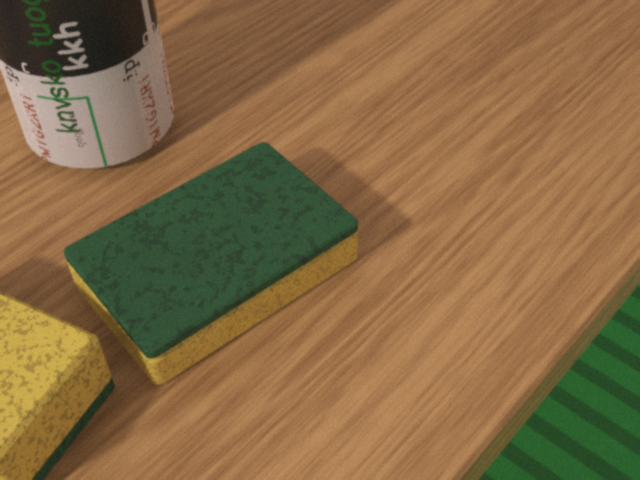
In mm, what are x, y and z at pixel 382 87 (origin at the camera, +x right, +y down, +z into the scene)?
(33, -80, 448)

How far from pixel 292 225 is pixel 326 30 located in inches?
6.89

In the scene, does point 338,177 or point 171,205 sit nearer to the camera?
point 171,205

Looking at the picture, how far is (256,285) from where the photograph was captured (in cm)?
32.9

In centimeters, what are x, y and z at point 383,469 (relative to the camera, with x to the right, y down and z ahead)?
(2.3, 8.2, 30.4)

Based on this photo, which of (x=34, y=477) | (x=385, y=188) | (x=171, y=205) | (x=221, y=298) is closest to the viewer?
(x=34, y=477)

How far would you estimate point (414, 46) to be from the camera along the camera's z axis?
47.2 cm

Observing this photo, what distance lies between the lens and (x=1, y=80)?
0.46 metres

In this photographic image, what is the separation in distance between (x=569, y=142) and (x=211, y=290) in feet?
0.65

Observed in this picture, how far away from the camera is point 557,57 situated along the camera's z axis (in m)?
0.46

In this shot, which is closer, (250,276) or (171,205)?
(250,276)

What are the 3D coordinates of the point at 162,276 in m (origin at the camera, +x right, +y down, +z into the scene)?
(-0.061, 0.014, 0.332)

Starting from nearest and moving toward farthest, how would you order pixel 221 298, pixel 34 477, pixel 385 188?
pixel 34 477, pixel 221 298, pixel 385 188

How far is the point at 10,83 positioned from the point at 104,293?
11.7 cm

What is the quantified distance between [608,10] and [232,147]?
238 mm

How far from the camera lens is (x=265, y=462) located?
0.31 m

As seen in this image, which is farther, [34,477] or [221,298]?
[221,298]

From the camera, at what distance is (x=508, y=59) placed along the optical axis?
46.3 cm

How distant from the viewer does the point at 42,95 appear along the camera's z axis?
1.217 ft

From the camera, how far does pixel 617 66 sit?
18.00 inches

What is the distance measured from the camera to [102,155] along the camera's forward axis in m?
0.40

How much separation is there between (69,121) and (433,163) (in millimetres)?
169
